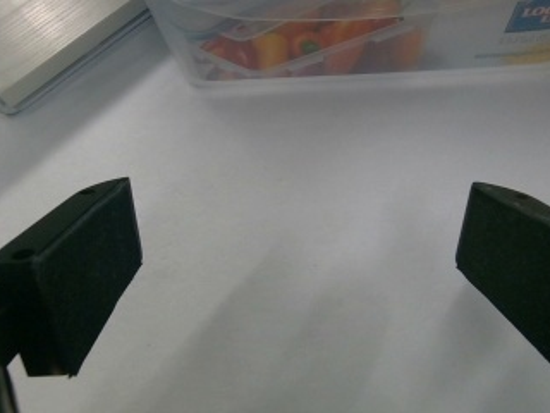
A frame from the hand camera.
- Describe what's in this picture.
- Two dark gripper fingers reach in from the sides over a pale surface, with a clear plastic container holding red and orange items at the top and a silvery ridged object in the top left corner.
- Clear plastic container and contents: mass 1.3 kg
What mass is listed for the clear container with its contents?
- It's listed as 1.3 kg.
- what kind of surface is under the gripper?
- A plain, smooth whitish-grey surface.
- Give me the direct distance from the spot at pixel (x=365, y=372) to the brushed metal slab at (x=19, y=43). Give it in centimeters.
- 24.1 cm
